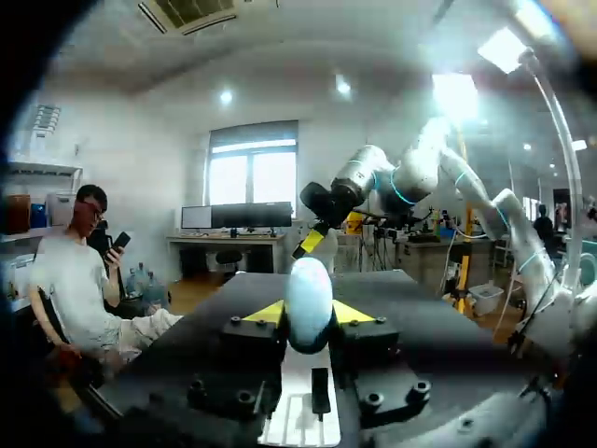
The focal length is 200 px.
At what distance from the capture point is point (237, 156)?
291.9 cm

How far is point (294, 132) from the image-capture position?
278.7 cm

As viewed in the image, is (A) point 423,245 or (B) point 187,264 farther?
(B) point 187,264

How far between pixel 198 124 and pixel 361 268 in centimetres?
336.8

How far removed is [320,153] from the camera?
2.774 meters

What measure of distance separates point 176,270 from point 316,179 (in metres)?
2.518

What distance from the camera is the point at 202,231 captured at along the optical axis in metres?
2.567

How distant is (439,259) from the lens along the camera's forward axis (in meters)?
1.354

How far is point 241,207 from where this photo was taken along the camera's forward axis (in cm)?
256.8

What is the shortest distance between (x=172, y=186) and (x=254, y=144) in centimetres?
145.0

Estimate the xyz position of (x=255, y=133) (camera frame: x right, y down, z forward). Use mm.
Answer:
(-837, -1518, 2822)

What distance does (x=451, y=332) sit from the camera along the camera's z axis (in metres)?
0.273

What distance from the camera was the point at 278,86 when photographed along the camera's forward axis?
89.05 inches

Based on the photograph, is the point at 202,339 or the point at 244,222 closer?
the point at 202,339

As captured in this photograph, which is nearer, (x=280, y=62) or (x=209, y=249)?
(x=280, y=62)

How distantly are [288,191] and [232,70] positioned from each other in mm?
2010

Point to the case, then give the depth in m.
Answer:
(308, 304), 0.095 m

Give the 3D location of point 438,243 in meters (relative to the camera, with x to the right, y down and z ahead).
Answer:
(1.095, 0.122, 1.367)
